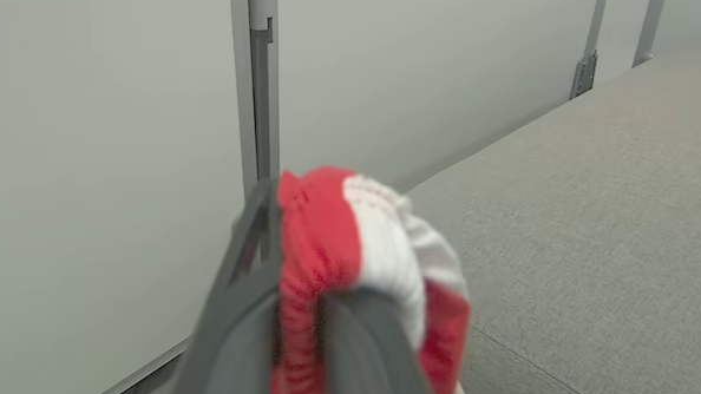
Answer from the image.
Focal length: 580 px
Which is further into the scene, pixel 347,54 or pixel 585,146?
pixel 347,54

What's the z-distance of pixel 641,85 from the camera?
35.9 inches

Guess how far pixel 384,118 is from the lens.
39.0 inches

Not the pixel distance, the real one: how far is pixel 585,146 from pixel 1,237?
26.4 inches

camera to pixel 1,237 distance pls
21.9 inches

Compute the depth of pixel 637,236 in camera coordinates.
22.1 inches

